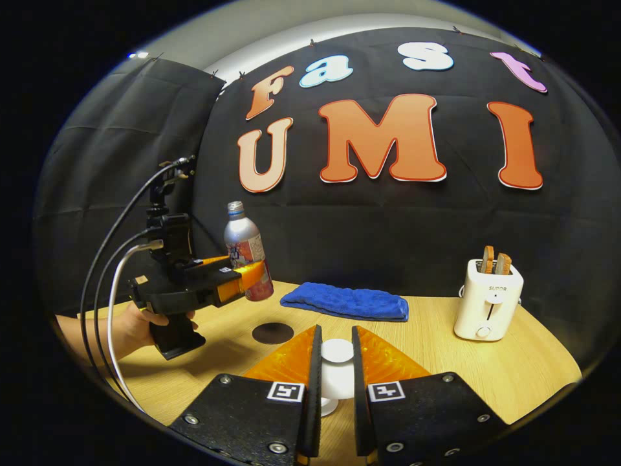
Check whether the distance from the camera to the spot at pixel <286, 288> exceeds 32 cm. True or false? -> true
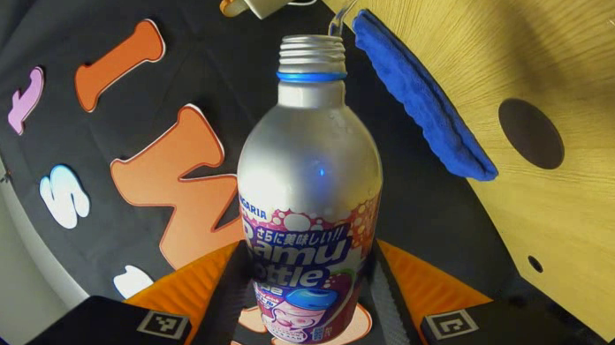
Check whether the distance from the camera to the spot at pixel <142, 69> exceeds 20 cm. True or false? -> true
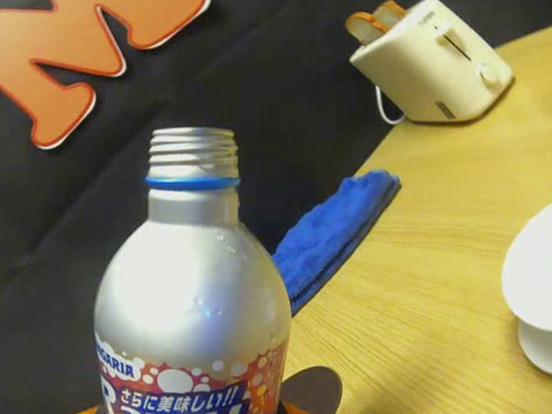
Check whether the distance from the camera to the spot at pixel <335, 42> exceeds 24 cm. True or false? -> true
